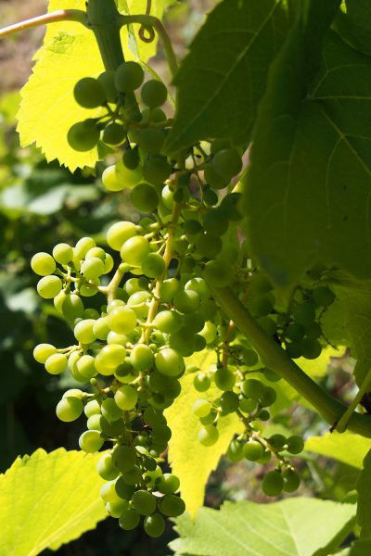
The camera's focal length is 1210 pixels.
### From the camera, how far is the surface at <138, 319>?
~0.398 meters

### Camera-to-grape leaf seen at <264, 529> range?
~0.594 meters

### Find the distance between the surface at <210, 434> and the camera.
~0.456 meters

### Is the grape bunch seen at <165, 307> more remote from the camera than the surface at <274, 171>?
yep

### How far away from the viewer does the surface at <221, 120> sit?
~0.370 meters

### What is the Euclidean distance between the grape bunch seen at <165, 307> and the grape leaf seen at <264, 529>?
~0.226 meters

